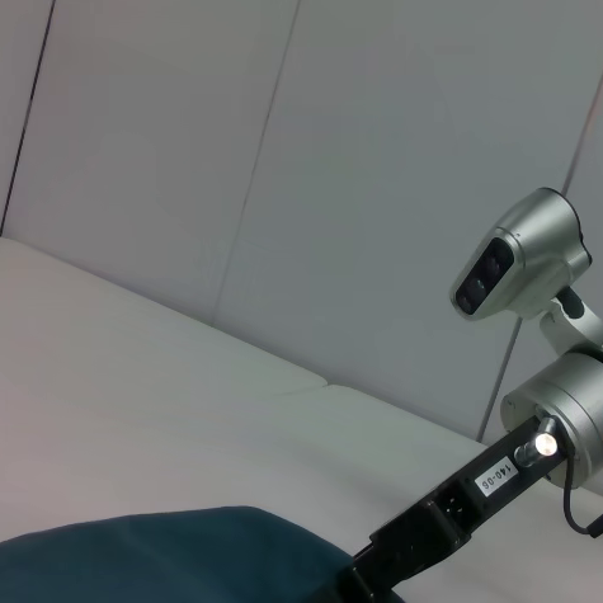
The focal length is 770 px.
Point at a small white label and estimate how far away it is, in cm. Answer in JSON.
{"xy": [500, 472], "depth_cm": 39.7}
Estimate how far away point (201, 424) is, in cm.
66.3
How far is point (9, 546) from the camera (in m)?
0.392
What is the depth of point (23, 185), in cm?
114.7
